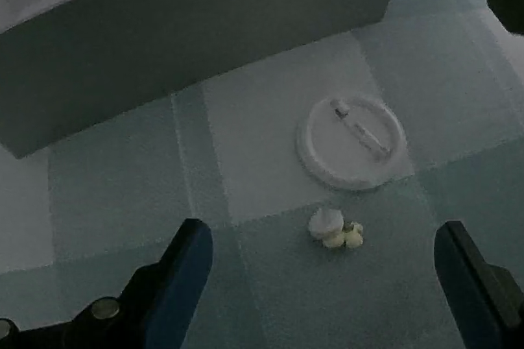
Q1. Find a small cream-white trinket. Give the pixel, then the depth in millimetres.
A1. (335, 224), 131mm

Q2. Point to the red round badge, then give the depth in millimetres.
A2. no red round badge in view

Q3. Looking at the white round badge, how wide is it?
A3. 42mm

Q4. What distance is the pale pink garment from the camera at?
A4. pale pink garment not visible

